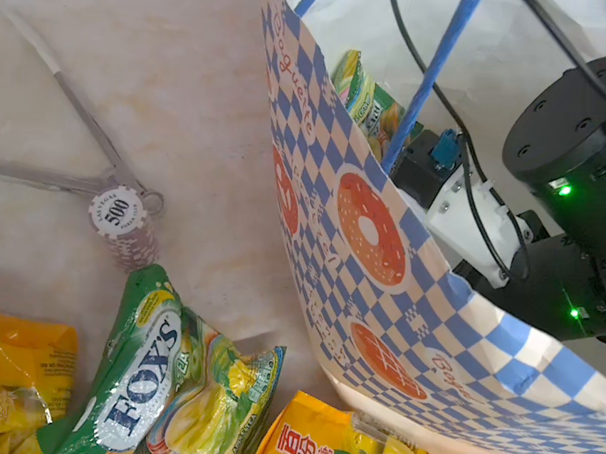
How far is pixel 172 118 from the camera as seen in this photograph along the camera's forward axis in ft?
1.555

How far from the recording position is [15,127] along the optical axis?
45.2cm

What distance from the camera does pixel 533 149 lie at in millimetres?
195

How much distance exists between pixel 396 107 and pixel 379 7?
8.4cm

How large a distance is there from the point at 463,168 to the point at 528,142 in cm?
7.6

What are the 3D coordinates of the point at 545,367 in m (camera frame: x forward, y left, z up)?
(0.126, -0.067, -0.037)

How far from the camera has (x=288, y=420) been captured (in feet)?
1.036

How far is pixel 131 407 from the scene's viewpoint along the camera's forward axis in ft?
1.031

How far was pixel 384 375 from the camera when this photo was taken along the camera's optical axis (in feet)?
0.684

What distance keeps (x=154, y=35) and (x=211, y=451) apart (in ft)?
1.276

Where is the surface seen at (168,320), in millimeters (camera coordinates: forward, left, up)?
(346, 96, -64)

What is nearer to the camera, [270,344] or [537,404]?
[537,404]

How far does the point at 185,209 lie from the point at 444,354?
32.6 centimetres

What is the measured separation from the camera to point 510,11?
34.4 centimetres

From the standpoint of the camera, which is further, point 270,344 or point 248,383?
point 270,344

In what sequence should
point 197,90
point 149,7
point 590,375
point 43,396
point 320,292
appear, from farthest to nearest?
point 149,7 > point 197,90 > point 43,396 > point 320,292 > point 590,375

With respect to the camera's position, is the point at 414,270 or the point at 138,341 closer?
the point at 414,270

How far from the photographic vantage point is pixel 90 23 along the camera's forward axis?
1.677 ft

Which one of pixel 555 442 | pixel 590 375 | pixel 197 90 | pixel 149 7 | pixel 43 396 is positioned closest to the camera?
pixel 590 375

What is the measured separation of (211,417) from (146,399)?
45 millimetres

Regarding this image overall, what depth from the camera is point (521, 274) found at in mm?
263

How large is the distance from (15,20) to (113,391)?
37.1cm

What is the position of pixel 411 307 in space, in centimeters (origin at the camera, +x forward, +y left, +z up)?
(15.5, -3.6, -2.5)
